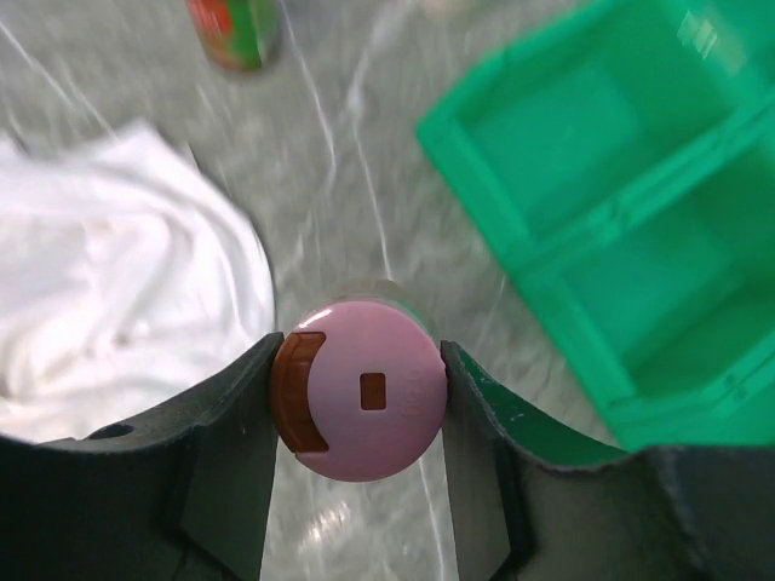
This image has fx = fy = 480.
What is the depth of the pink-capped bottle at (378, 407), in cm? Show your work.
True size ≈ 4.8 cm
Edge pixels: (305, 318), (419, 457)
Apparent size = √((419 - 305)² + (457 - 318)²) = 180 px
Depth = focal length × true size / apparent size = 480 × 4.8 / 180 = 12.8 cm
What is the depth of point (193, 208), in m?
0.302
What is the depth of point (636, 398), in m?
0.300
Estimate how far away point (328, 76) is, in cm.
34.5
